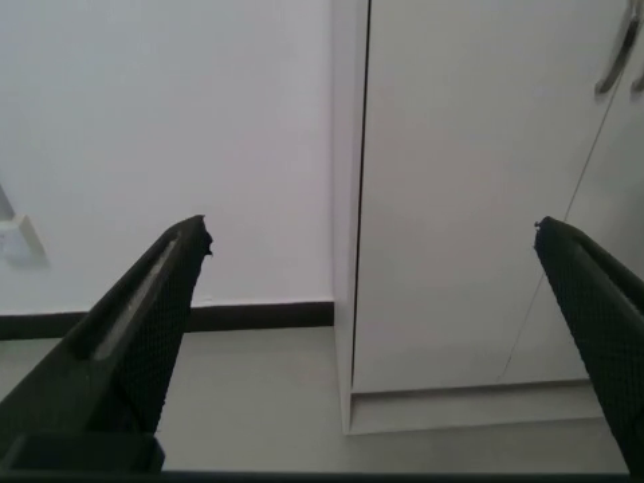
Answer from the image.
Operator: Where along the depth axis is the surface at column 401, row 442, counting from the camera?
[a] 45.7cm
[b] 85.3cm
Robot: [b]
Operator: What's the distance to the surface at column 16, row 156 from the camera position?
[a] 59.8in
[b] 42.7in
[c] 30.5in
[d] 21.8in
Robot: [c]
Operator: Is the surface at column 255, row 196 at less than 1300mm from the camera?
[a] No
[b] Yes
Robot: [b]
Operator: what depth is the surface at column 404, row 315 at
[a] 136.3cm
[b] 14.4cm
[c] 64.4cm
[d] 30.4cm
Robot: [c]
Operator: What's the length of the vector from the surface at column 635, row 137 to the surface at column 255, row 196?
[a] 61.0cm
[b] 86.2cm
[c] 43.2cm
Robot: [a]
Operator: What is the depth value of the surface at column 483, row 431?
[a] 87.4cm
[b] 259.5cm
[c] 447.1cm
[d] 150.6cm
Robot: [a]
